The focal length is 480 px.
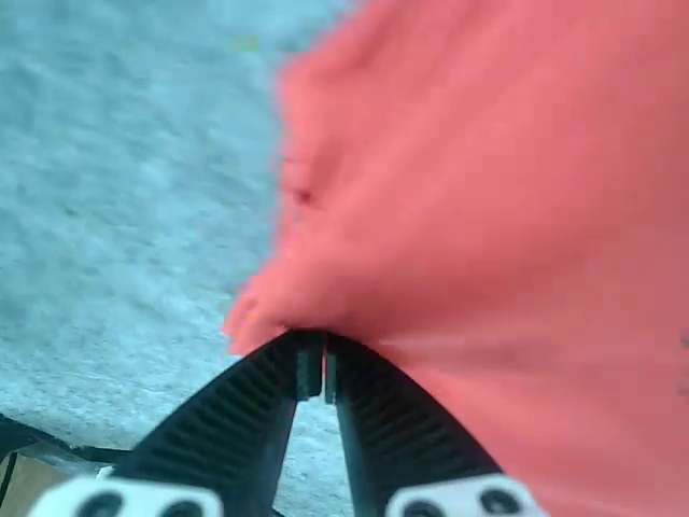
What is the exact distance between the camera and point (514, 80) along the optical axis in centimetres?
8.6

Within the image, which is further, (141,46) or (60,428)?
(60,428)

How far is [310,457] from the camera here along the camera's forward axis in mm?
207

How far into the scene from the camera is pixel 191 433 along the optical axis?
8.9 cm

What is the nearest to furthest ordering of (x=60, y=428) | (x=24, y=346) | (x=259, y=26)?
1. (x=259, y=26)
2. (x=24, y=346)
3. (x=60, y=428)

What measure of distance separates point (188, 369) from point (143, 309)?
3.3 centimetres

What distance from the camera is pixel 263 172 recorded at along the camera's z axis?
0.359 feet

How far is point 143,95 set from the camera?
0.329 feet

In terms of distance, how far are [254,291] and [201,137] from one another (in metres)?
0.046

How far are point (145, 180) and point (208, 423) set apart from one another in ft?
0.196

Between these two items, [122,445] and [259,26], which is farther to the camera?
[122,445]

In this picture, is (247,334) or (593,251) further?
(247,334)

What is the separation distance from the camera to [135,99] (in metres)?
0.102

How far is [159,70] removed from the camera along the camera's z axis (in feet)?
0.316

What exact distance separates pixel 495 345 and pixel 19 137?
129mm

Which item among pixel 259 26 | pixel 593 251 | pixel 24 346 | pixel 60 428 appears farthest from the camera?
pixel 60 428

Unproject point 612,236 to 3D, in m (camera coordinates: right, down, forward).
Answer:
(0.055, -0.005, 0.105)

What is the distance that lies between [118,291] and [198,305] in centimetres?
2.5

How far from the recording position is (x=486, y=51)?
0.083 m

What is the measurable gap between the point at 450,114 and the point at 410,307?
0.053 metres

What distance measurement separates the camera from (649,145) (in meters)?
0.093

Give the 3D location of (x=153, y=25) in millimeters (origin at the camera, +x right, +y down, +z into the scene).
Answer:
(-37, -43, 90)

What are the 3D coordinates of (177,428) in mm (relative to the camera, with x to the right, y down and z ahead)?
(-33, 31, 89)
